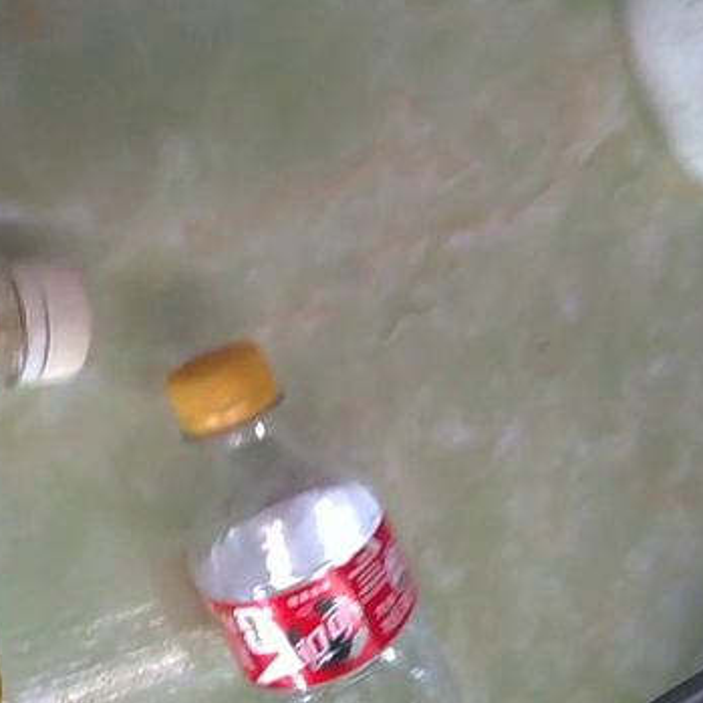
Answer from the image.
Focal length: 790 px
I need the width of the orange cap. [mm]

30 millimetres

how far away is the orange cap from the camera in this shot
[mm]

217 millimetres

